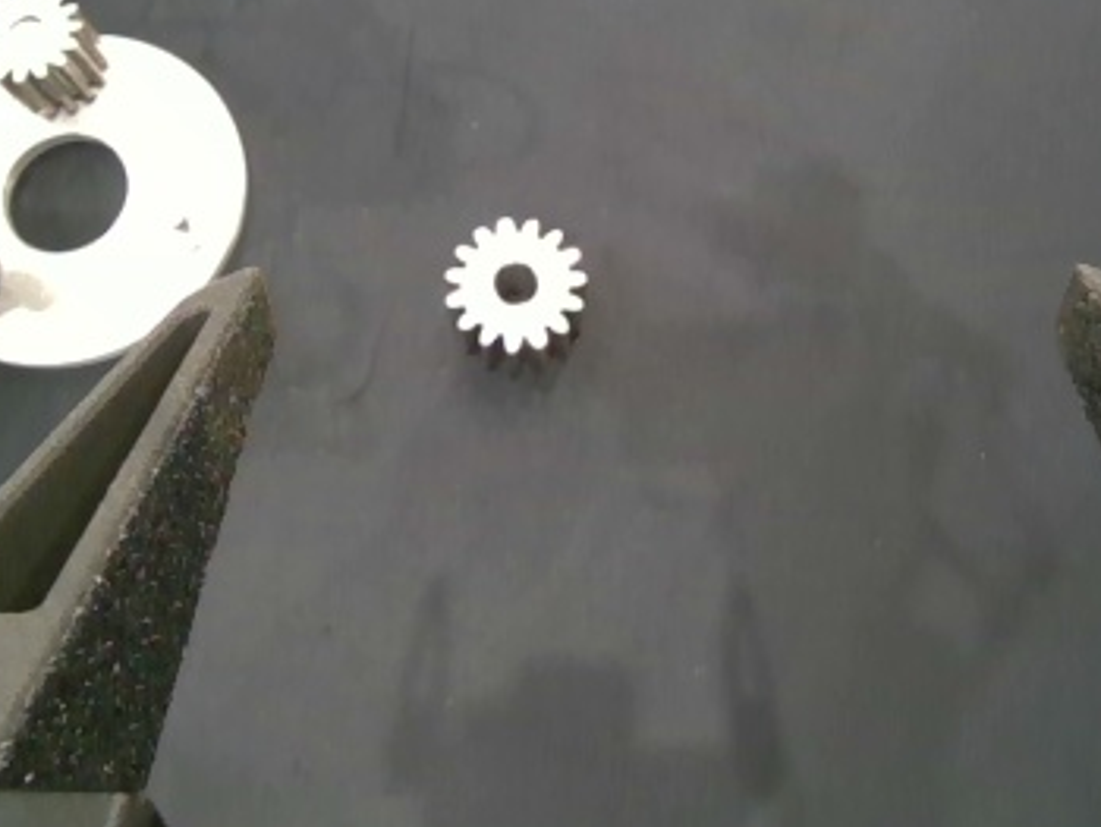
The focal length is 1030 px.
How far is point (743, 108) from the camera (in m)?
0.414
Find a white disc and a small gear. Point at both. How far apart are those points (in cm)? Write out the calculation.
White disc: at (86, 300), depth ≈ 38.2 cm
Small gear: at (36, 48), depth ≈ 38.0 cm
Offset across the image ≈ 9.6 cm
Depth offset = 38.2 - 38.0 = 0.2 cm
Distance = √(offset across the image² + depth offset²) = √(9.6² + 0.2²) = 9.6 cm
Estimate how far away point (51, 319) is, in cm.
38.0
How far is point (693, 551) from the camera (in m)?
0.367
